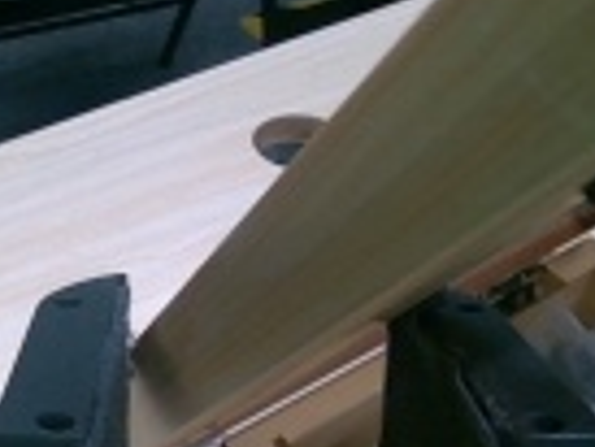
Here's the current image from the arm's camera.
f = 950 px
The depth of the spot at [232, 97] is 53.8 cm.
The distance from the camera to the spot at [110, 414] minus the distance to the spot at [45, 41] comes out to -172.1 cm.
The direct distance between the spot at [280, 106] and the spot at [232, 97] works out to 2.8 cm.
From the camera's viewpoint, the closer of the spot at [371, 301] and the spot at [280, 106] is the spot at [371, 301].
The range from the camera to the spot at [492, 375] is 8.5 cm.
